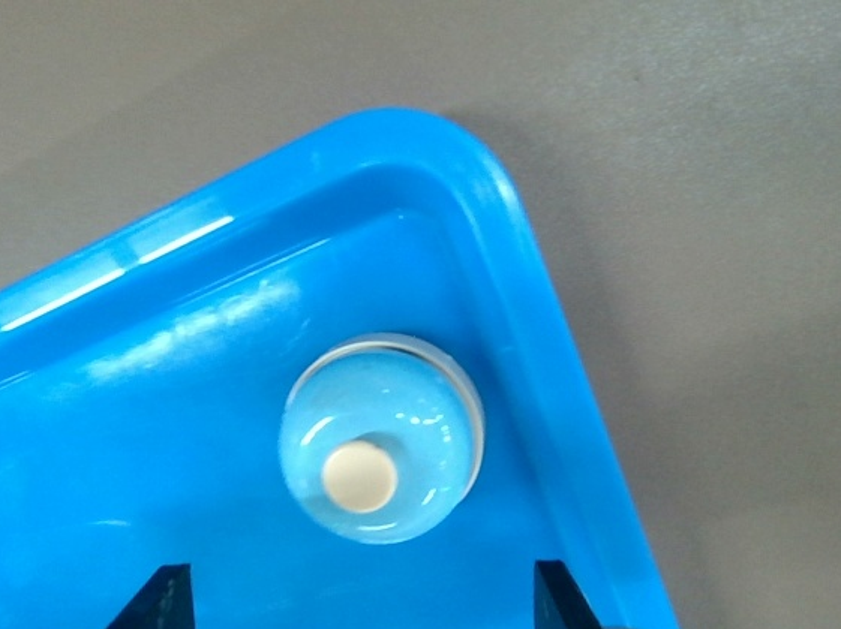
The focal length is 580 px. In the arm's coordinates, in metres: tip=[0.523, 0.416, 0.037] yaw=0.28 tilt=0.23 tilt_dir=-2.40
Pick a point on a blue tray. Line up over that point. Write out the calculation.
Blue tray: at (144, 450)
Where the gripper would land: (391, 508)
Offset right in the image ≈ -0.092 m
Offset up in the image ≈ 0.017 m
Image right, in the arm's axes = (cos(yaw), sin(yaw)) = (cos(0.28), sin(0.28)) = (0.961, 0.276)
Image up, in the arm's axes = (-sin(yaw), cos(yaw)) = (-0.276, 0.961)
Move = offset right × image right + offset up × image up = -0.092 × (0.961, 0.276) + 0.017 × (-0.276, 0.961) = (-0.093, -0.009) m
New position = tip + move = (0.523, 0.416) + (-0.093, -0.009) = (0.430, 0.407) m
Length of the move = √((-0.093)² + (-0.009)²) = 0.093 m
Lined up before moving (within 0.02 m)? 0.093 ≥ 0.02, so no
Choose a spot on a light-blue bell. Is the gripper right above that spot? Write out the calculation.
Light-blue bell: at (384, 457)
Where the gripper would land: (391, 508)
Offset right in the image ≈ 0.007 m
Offset up in the image ≈ 0.036 m
Image right, in the arm's axes = (cos(yaw), sin(yaw)) = (cos(0.28), sin(0.28)) = (0.961, 0.276)
Image up, in the arm's axes = (-sin(yaw), cos(yaw)) = (-0.276, 0.961)
Move = offset right × image right + offset up × image up = 0.007 × (0.961, 0.276) + 0.036 × (-0.276, 0.961) = (-0.003, 0.037) m
New position = tip + move = (0.523, 0.416) + (-0.003, 0.037) = (0.520, 0.453) m
Length of the move = √((-0.003)² + 0.037²) = 0.037 m
Lined up (within 0.02 m)? 0.037 ≥ 0.02, so no
